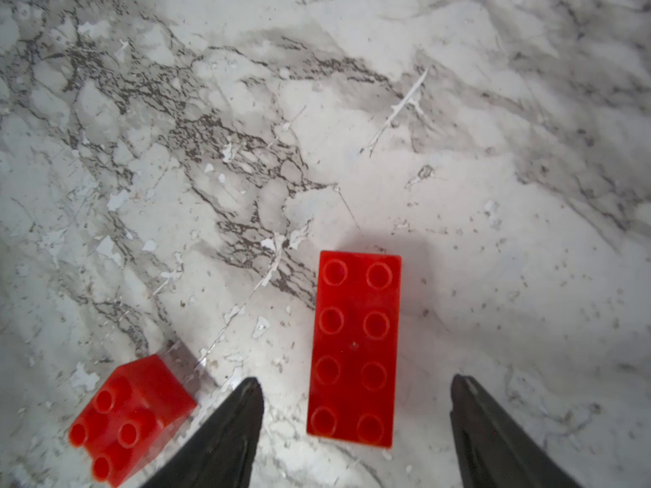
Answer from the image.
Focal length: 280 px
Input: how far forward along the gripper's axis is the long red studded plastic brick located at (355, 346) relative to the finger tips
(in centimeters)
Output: 1.3 centimeters.
